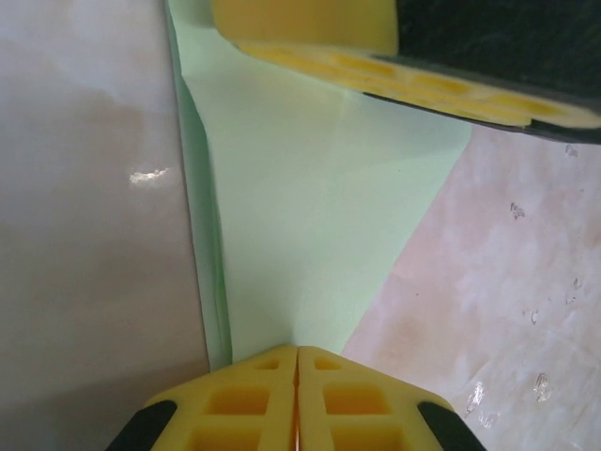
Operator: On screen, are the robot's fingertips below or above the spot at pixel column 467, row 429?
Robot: above
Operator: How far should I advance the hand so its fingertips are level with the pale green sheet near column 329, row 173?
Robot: 22 millimeters
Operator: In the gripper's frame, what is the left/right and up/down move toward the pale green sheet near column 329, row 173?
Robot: right: 8 millimeters and up: 43 millimeters
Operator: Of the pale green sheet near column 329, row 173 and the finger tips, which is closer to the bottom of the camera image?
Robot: the finger tips
